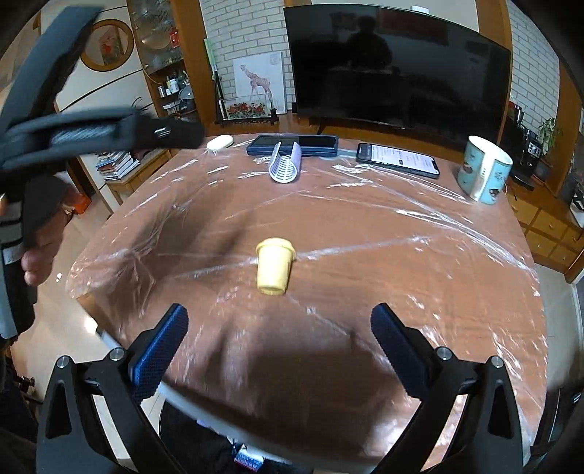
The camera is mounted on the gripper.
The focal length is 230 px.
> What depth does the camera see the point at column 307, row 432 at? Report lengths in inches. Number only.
4.6
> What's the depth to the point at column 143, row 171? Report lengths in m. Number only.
1.329
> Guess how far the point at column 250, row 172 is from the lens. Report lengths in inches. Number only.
13.3
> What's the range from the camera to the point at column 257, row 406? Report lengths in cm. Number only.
13.6
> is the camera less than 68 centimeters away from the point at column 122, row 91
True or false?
false
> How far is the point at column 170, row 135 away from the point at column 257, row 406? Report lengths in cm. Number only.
18.8
